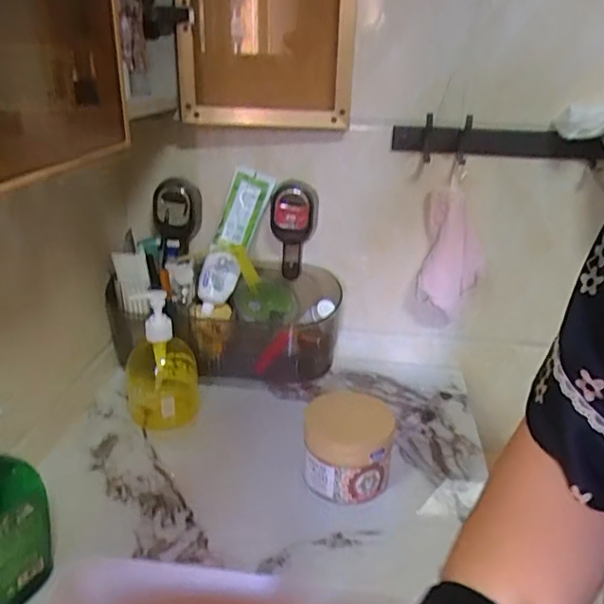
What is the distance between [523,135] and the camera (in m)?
0.656

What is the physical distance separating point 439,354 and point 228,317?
1.025 feet

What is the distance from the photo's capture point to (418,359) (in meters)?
0.811

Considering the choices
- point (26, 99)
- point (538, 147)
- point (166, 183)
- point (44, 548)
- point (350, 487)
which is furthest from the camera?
point (166, 183)

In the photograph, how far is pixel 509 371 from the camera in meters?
0.808

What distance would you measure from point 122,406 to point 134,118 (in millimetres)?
359

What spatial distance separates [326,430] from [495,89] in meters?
0.434

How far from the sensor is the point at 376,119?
2.253 ft

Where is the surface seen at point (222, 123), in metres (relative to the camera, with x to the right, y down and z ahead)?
(-0.096, -0.216, 0.664)

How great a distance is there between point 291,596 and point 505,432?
47.5 centimetres

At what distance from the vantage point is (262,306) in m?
0.783

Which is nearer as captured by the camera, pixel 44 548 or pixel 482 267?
pixel 44 548

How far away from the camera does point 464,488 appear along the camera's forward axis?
0.591 metres

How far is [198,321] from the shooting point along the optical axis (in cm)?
69.8

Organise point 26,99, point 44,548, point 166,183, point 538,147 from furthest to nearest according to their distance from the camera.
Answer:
point 166,183, point 538,147, point 44,548, point 26,99

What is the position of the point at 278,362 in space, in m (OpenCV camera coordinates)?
(-0.030, 0.078, 0.711)

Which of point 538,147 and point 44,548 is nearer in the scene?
point 44,548

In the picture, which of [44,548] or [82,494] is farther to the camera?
[82,494]

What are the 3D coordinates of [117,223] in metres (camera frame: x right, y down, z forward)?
(-0.259, -0.110, 0.772)

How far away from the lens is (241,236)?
72.8 centimetres

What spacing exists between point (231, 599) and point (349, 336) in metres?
0.403

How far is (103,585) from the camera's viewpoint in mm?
493

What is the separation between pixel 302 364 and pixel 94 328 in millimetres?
400
